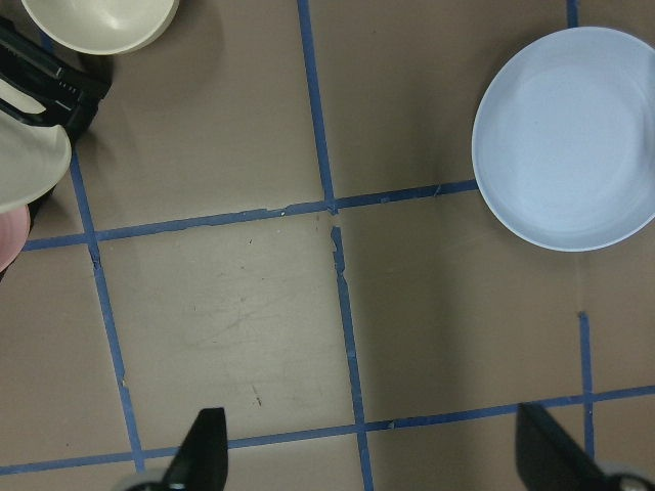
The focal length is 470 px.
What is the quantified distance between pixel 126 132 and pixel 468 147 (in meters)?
0.33

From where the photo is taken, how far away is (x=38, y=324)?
488 mm

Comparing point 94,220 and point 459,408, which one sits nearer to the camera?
point 94,220

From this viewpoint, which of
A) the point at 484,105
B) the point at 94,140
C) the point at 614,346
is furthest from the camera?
the point at 614,346

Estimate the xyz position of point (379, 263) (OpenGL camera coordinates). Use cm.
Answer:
(4.9, -1.6, -47.8)

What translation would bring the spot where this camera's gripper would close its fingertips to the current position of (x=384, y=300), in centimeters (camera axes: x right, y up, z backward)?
(4.3, 0.4, -32.4)

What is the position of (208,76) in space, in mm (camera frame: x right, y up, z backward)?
(-115, 161, -447)

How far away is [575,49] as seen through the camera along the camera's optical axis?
1.406 ft

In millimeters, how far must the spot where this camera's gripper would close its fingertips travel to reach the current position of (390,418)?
371

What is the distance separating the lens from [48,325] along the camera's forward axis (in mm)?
488

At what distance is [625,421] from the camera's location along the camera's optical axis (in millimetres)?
506

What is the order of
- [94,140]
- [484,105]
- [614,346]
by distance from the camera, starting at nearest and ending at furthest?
[484,105] → [94,140] → [614,346]

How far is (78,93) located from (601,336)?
56.3cm

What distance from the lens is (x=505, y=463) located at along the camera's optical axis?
0.52m

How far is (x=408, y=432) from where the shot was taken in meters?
0.51

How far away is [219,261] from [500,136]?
300 millimetres

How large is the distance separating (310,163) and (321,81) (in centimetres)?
7.7

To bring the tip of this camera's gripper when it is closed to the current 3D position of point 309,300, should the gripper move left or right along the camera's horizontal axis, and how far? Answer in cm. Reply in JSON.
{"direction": "left", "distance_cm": 3.3}

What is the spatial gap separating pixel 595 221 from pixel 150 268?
1.445 feet

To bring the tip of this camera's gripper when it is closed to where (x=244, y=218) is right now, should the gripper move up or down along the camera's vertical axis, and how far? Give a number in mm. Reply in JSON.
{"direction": "up", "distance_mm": 86}

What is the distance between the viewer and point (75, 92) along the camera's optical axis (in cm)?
43.1

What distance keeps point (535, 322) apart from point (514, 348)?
3.4cm

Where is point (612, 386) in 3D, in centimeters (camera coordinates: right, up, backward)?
(29.8, -14.6, -49.9)

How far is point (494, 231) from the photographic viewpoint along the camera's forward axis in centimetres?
47.2

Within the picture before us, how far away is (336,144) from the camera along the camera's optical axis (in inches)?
18.02

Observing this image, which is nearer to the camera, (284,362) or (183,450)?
(183,450)

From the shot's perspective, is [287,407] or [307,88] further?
[287,407]
